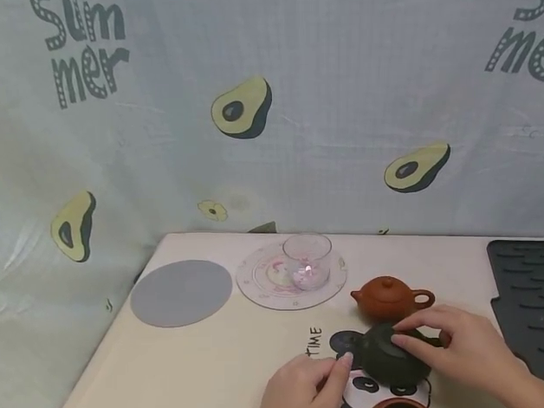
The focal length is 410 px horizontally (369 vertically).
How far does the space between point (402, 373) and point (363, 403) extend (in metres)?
0.062

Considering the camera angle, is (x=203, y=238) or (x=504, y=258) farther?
(x=203, y=238)

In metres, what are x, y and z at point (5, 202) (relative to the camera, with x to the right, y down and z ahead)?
(-0.261, 0.000, 0.428)

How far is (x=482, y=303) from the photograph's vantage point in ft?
1.858

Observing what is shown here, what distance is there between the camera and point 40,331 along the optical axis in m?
0.447

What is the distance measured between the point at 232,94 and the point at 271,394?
43.0 cm

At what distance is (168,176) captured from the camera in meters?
0.702

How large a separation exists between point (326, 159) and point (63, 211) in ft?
1.185

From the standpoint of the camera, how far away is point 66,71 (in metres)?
0.497

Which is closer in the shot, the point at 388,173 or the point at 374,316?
the point at 374,316

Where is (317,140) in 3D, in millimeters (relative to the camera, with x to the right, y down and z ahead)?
(67, -101, 614)

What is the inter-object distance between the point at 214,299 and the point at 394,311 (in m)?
0.267

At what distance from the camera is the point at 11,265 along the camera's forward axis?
415mm

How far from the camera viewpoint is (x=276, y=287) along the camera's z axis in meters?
0.634

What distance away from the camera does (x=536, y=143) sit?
584 millimetres

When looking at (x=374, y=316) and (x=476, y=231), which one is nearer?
(x=374, y=316)

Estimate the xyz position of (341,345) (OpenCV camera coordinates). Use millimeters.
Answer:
(93, 211, 534)

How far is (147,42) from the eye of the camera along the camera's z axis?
572 mm

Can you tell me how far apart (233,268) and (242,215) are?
0.114 m

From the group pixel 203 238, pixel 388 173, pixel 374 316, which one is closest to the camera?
pixel 374 316

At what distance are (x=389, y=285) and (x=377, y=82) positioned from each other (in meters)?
0.295

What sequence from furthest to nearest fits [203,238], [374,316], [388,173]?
[203,238]
[388,173]
[374,316]

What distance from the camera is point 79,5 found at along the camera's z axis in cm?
52.3
